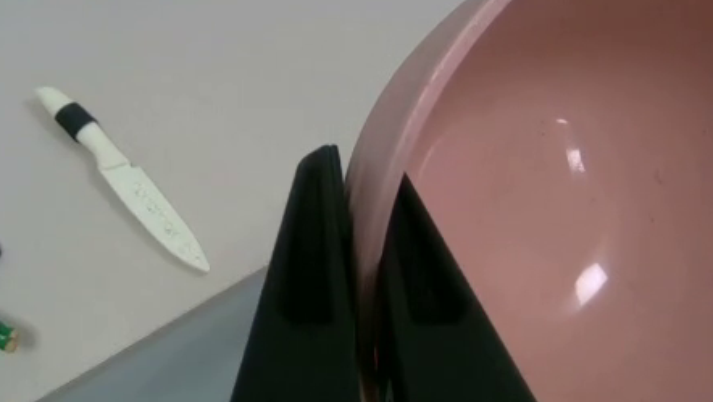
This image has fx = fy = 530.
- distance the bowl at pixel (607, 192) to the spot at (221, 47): 39.5 centimetres.
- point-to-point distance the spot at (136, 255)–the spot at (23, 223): 7.7 centimetres.
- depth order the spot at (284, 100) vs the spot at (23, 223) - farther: The spot at (284, 100).
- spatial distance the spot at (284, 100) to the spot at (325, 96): 4.0 centimetres.
